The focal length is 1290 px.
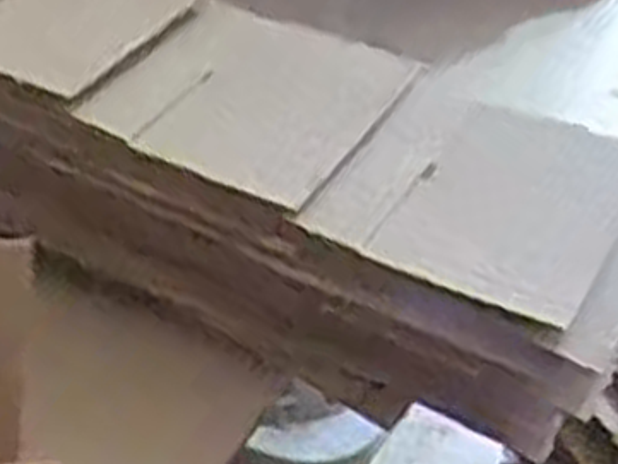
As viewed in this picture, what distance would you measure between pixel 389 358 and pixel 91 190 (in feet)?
0.512

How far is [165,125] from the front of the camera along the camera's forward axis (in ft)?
2.163

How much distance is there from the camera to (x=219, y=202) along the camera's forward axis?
1.852 ft

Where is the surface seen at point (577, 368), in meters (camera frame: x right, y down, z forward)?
(0.105, 0.055, 0.537)

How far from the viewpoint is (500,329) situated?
1.771 feet

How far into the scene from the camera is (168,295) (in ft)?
2.031

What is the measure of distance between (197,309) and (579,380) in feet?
0.583

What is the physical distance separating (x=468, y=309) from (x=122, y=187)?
0.164 metres

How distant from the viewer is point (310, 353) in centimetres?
59.9

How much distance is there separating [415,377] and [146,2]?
0.235 metres

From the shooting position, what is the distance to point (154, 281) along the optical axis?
2.018 feet

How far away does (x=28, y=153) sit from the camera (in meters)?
0.604

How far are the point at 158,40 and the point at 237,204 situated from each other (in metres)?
0.135

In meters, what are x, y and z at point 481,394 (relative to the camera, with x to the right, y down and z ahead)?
(0.073, 0.070, 0.575)

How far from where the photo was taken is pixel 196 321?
0.621m

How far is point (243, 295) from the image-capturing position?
0.594 meters

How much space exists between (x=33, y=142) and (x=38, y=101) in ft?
0.085

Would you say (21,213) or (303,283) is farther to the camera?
(21,213)

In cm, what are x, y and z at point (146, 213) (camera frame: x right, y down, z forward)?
(-7.4, -0.9, 58.9)
